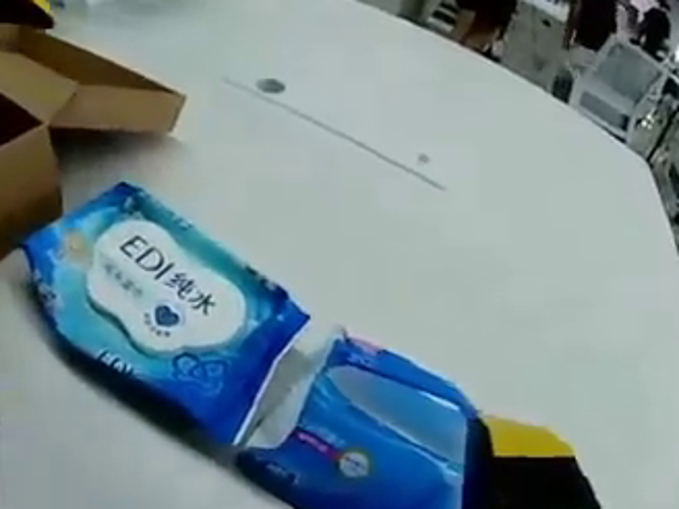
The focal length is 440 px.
<question>Tell me the distance from the camera to the spot at (456,1). Measure in metres. Digits only.</question>
<answer>2.371</answer>
<question>What distance separates the spot at (541,9) from the camera (metres)? Digits only.</question>
<answer>2.357</answer>
<question>How far from the spot at (541,9) is the spot at (384,87) (metres)? Digits only.</question>
<answer>2.556</answer>
